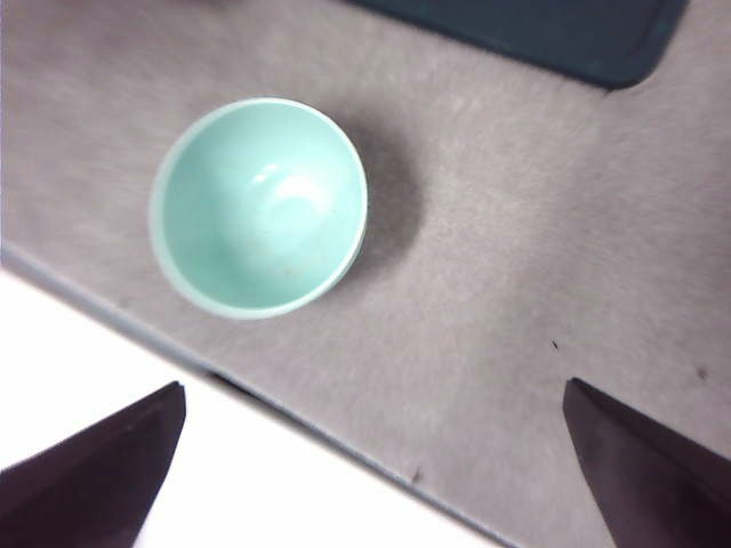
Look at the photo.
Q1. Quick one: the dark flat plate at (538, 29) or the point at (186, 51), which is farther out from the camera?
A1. The point at (186, 51).

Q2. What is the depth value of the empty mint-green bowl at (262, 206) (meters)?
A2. 0.329 m.

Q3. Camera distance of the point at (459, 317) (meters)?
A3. 0.299 m.

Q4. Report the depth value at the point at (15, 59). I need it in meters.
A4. 0.391 m.

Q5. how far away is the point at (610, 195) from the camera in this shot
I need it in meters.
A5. 0.293 m.

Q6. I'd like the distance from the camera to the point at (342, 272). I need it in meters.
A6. 0.263 m.

